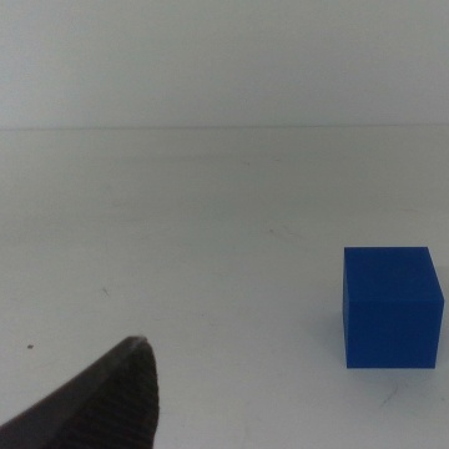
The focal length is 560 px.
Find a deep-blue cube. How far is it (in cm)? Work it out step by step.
Position in the image: (392, 287)
Opposite edges: (393, 247), (393, 367)
Size in pixels = 367 − 247 = 120 px
True size ≈ 6.8 cm
Depth = focal length × true size / size in pixels = 560 × 6.8 / 120 = 31.7 cm
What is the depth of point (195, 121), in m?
0.641
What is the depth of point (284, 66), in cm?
60.9
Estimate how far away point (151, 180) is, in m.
0.533
